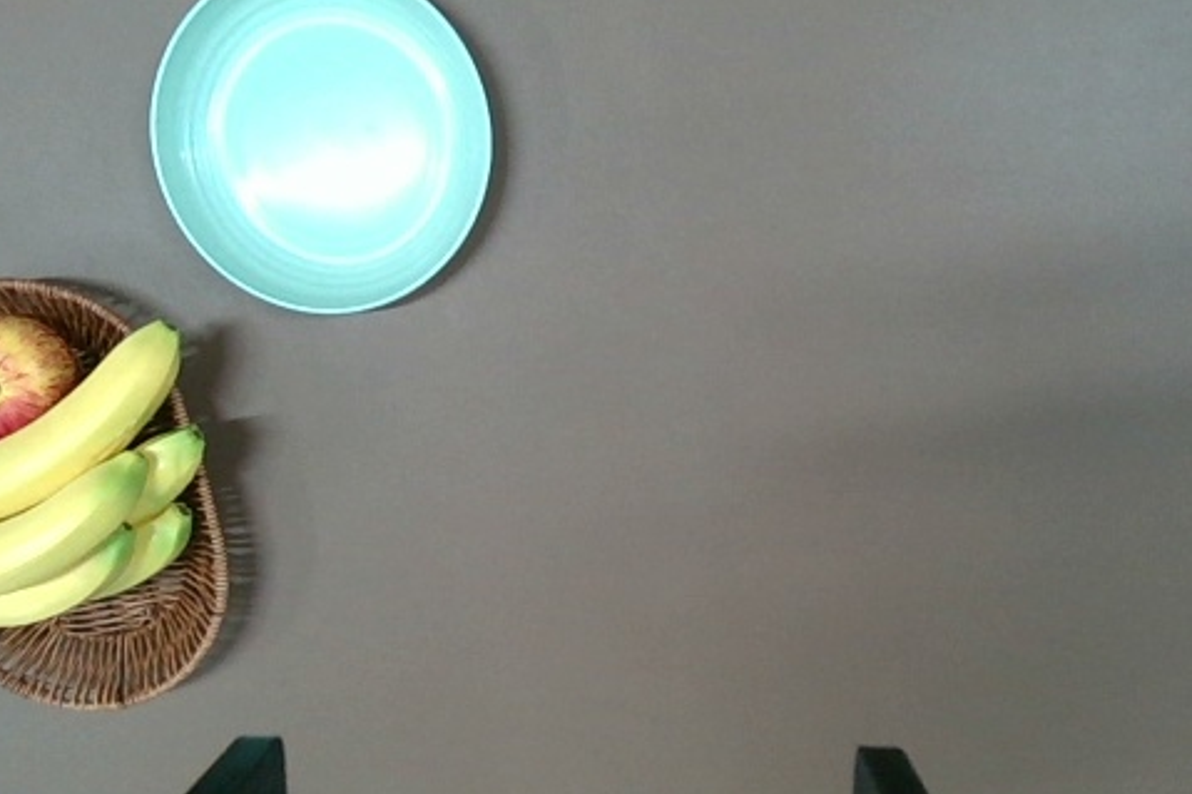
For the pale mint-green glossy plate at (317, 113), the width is 0.20 m.
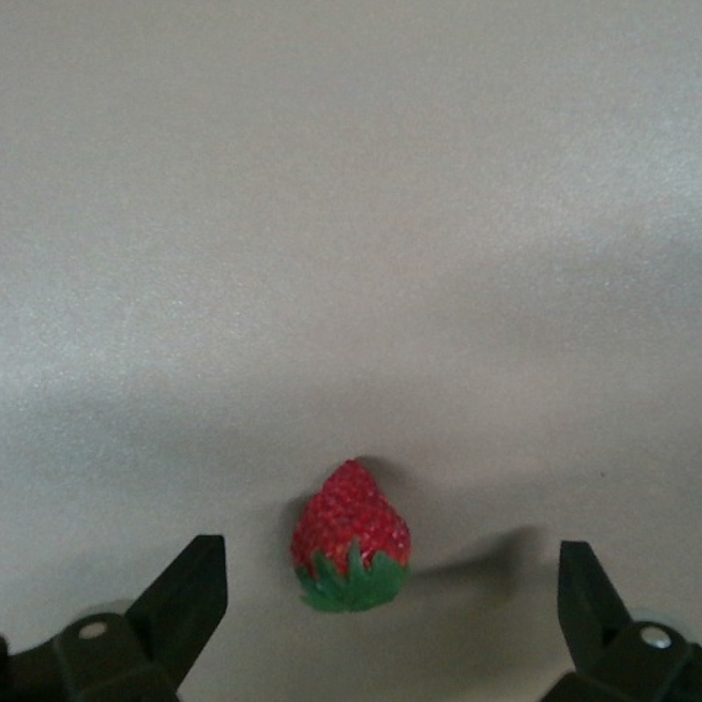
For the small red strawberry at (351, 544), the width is 0.03 m.
